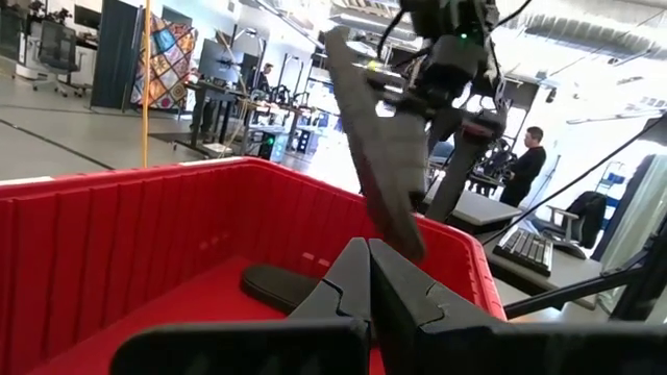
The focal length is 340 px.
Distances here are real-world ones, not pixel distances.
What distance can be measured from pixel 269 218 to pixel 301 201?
0.235ft

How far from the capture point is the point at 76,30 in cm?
476.4

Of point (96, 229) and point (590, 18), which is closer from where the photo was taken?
point (96, 229)

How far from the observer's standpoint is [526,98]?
4.83m

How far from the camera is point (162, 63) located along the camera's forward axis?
5264mm

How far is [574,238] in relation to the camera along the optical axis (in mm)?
3831

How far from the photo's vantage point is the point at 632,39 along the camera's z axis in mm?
3304

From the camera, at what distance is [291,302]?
51.3 centimetres

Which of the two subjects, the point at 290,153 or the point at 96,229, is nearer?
the point at 96,229

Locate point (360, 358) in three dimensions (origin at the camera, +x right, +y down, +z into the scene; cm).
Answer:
(0.3, 1.8, 3.6)

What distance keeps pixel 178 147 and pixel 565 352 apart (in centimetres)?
461.4

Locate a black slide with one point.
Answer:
(380, 156)

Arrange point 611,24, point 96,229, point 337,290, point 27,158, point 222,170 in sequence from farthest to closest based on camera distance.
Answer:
point 611,24 → point 27,158 → point 222,170 → point 96,229 → point 337,290

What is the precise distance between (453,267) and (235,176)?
37.5cm

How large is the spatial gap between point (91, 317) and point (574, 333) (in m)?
0.45

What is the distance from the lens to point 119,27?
4500mm

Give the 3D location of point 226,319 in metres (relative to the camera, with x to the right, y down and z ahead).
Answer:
(-0.153, 0.180, 0.469)

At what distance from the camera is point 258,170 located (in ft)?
2.00

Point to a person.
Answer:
[526,156]
